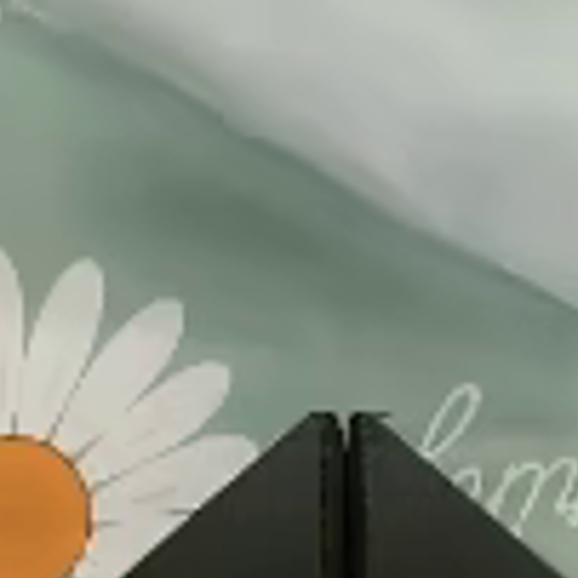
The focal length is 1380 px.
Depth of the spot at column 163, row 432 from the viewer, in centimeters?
32.3
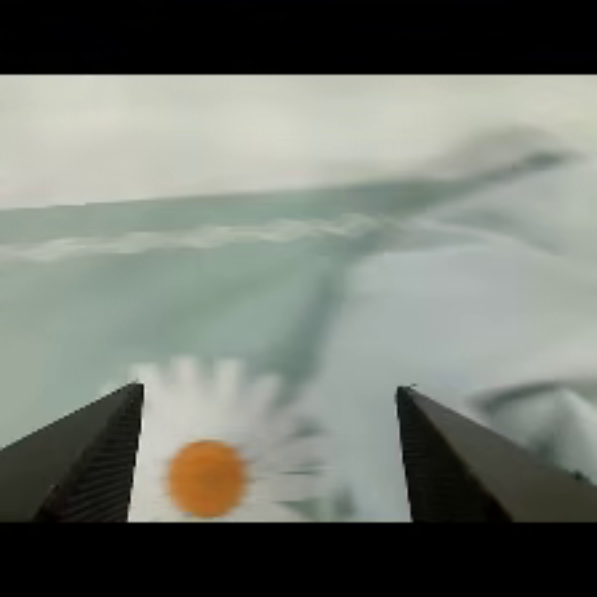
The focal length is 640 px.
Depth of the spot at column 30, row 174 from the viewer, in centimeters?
27.6
